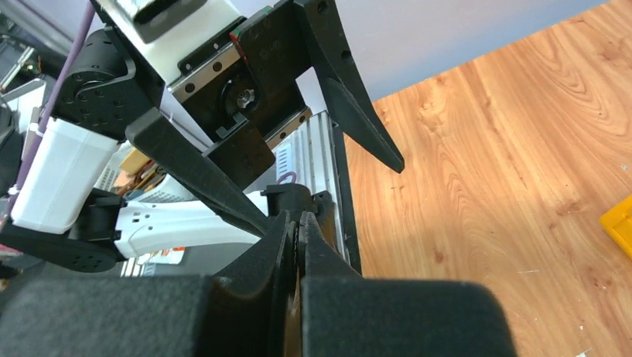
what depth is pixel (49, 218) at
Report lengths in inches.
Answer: Around 13.7 in.
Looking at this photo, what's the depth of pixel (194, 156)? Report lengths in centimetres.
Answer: About 18.2 cm from the camera.
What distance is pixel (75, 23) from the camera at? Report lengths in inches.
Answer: About 21.0 in.
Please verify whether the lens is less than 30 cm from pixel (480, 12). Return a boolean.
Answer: false
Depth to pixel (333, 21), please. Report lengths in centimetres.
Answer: Roughly 19.6 cm from the viewpoint.
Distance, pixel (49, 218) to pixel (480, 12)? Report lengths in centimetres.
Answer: Somewhere around 69.0 cm.
